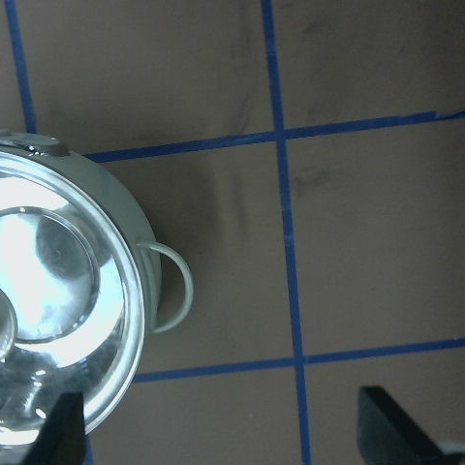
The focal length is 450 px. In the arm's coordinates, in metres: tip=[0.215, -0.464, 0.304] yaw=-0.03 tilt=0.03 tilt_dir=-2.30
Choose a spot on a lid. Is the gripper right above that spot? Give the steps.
Lid: pixel (9, 304)
Spot straight below the gripper: (203, 253)
Error right in the image ≈ -0.136 m
Error up in the image ≈ -0.005 m
Image right, in the arm's axes = (cos(yaw), sin(yaw)) = (cos(-0.03), sin(-0.03)) = (1.000, -0.030)
Image up, in the arm's axes = (-sin(yaw), cos(yaw)) = (0.030, 1.000)
Move = error right × image right + error up × image up = -0.136 × (1.000, -0.030) + (-0.005) × (0.030, 1.000) = (-0.136, -0.001) m
Goal = tip + move = (0.215, -0.464) + (-0.136, -0.001) = (0.079, -0.465) m
Distance to move = √((-0.136)² + (-0.001)²) = 0.136 m
Lined up (within 0.02 m)? 0.136 ≥ 0.02, so no
